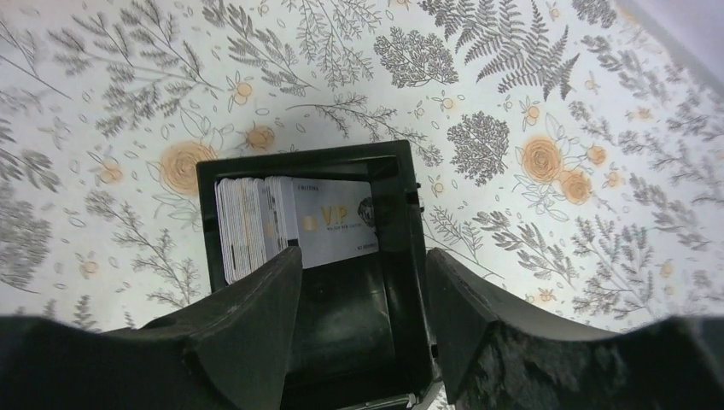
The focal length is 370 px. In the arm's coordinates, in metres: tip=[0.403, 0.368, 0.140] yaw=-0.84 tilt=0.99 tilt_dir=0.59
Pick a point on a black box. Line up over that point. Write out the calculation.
Black box: at (360, 362)
Going straight down, the gripper lands at: (335, 251)
Gap right in the image ≈ 0.024 m
Gap up in the image ≈ -0.084 m
Image right, in the arm's axes = (cos(yaw), sin(yaw)) = (cos(-0.84), sin(-0.84)) = (0.667, -0.745)
Image up, in the arm's axes = (-sin(yaw), cos(yaw)) = (0.745, 0.667)
Move = gap right * image right + gap up * image up = 0.024 * (0.667, -0.745) + (-0.084) * (0.745, 0.667) = (-0.047, -0.074) m
New position = tip + move = (0.403, 0.368) + (-0.047, -0.074) = (0.356, 0.294) m
Distance to move = sqrt((-0.047)^2 + (-0.074)^2) = 0.088 m
Lined up before moving (within 0.02 m)? 0.088 >= 0.02, so no
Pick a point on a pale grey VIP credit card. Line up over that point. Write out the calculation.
Pale grey VIP credit card: at (333, 202)
Going straight down, the gripper lands at: (335, 251)
Gap right in the image ≈ -0.002 m
Gap up in the image ≈ 0.032 m
Image right, in the arm's axes = (cos(yaw), sin(yaw)) = (cos(-0.84), sin(-0.84)) = (0.667, -0.745)
Image up, in the arm's axes = (-sin(yaw), cos(yaw)) = (0.745, 0.667)
Move = gap right * image right + gap up * image up = -0.002 * (0.667, -0.745) + 0.032 * (0.745, 0.667) = (0.023, 0.023) m
New position = tip + move = (0.403, 0.368) + (0.023, 0.023) = (0.426, 0.391) m
Distance to move = sqrt(0.023^2 + 0.023^2) = 0.033 m
Lined up before moving (within 0.02 m)? 0.033 >= 0.02, so no
